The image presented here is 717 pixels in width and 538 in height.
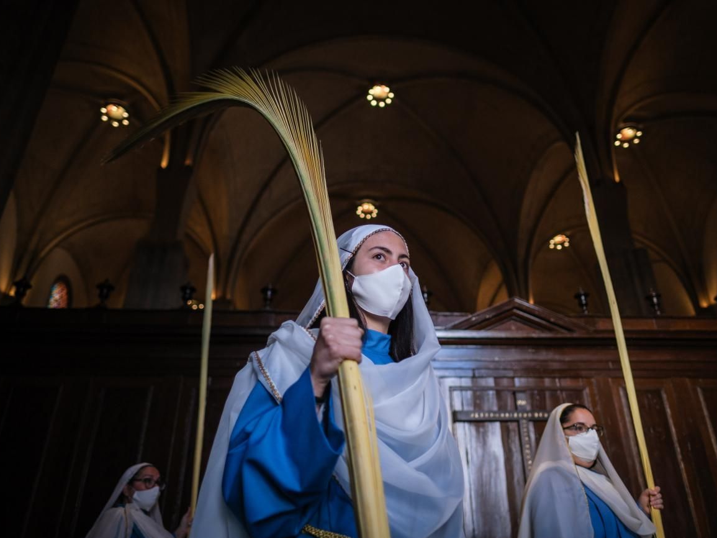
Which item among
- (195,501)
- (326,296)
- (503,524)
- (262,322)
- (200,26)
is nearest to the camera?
(326,296)

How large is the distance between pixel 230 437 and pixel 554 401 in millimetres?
4343

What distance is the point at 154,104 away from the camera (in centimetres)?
1086

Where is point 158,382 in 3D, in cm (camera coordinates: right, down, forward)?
(-184, 105, 515)

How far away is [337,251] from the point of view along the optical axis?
105 cm

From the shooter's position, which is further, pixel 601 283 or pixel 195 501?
pixel 601 283

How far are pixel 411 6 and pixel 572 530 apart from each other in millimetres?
10534

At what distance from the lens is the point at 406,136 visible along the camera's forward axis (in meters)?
14.2

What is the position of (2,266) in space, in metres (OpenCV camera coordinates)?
(-7.88, -0.06, 12.44)

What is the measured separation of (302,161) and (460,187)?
13896 millimetres

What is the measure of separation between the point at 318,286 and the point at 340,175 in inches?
534

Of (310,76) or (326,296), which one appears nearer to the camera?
(326,296)

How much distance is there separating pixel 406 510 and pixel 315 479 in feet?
0.95

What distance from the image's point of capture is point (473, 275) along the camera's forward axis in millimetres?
16842

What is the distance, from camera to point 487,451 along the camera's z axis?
4.85 meters

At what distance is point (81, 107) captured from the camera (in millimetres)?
12497

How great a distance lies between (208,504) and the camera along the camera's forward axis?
1341 mm

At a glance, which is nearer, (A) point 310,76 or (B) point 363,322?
(B) point 363,322

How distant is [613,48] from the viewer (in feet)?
32.9

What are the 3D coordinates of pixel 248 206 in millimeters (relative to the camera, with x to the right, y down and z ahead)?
(-2707, -1540, 13709)

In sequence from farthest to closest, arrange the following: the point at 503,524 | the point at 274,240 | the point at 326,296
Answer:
the point at 274,240 → the point at 503,524 → the point at 326,296

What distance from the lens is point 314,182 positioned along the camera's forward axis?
1.13 m

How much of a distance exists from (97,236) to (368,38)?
9664 mm
